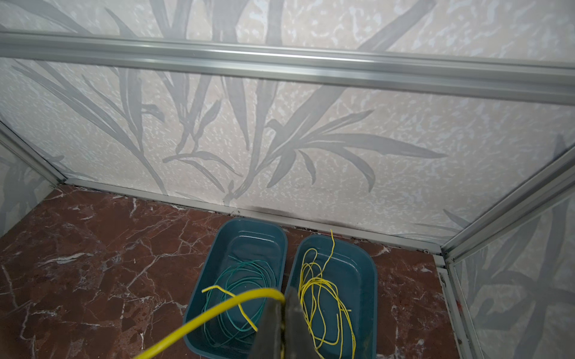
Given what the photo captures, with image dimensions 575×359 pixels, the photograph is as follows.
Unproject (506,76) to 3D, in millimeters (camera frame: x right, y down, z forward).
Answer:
(249, -108, 223)

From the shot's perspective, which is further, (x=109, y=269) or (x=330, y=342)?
(x=109, y=269)

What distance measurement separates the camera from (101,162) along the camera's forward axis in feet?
1.922

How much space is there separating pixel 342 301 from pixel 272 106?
1.299ft

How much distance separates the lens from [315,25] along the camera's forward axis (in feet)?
0.844

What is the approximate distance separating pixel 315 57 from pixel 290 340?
271mm

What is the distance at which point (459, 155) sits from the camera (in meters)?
0.345

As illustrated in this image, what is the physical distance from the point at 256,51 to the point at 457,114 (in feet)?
0.995

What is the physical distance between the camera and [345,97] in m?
0.315

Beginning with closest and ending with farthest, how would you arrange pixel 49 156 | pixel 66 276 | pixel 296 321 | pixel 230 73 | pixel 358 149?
pixel 296 321 < pixel 230 73 < pixel 358 149 < pixel 66 276 < pixel 49 156

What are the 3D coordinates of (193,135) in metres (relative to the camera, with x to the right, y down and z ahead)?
(-0.189, -0.093, 0.441)

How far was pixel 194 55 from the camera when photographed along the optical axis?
278mm

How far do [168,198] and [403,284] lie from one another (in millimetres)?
663

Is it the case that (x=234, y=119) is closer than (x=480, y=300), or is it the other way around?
(x=234, y=119)

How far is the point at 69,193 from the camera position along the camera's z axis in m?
0.629

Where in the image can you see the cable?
(217, 306)

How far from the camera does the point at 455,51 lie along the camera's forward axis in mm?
246

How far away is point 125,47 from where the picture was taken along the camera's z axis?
287 millimetres
